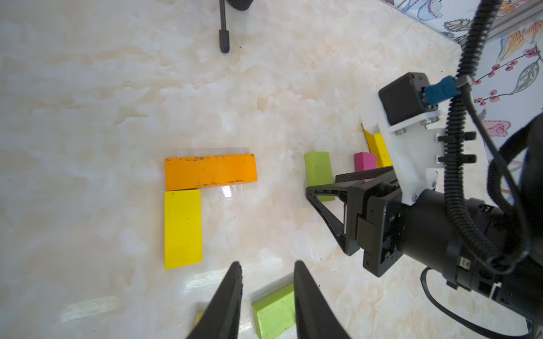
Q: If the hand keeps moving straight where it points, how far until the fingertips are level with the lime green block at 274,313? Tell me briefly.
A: About 0.043 metres along the axis.
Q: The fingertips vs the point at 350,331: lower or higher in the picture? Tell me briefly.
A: In the picture, the fingertips appear higher than the point at 350,331.
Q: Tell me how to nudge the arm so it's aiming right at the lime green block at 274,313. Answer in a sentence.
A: Jog 0.005 metres to the right and 0.118 metres down.
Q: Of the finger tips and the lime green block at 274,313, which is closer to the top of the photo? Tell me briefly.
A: The finger tips are closer to the top edge than the lime green block at 274,313.
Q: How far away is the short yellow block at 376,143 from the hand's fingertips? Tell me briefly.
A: Close to 0.274 metres.
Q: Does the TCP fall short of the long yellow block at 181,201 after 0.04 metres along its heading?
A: Yes.
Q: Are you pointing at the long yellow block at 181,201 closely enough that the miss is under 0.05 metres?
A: No.
